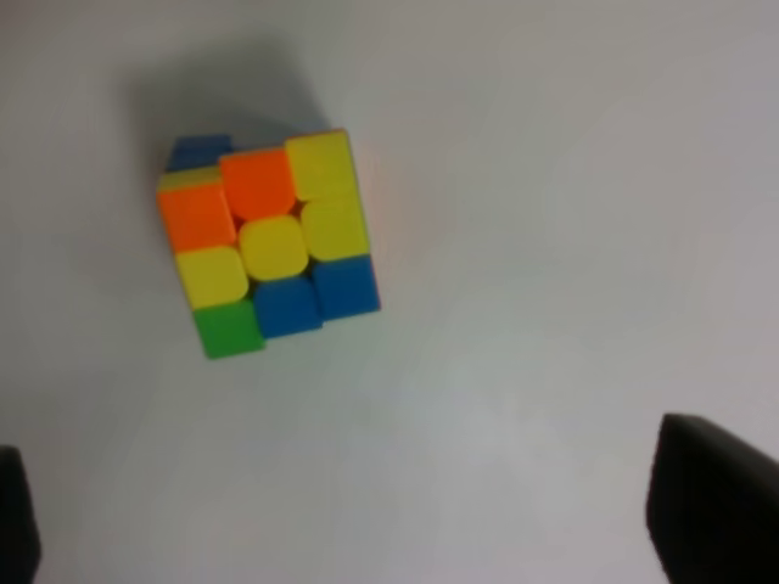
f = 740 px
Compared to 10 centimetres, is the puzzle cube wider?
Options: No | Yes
No
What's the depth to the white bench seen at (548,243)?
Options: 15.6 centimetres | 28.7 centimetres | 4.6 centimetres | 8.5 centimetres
28.7 centimetres
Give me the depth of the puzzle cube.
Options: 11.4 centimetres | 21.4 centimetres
21.4 centimetres
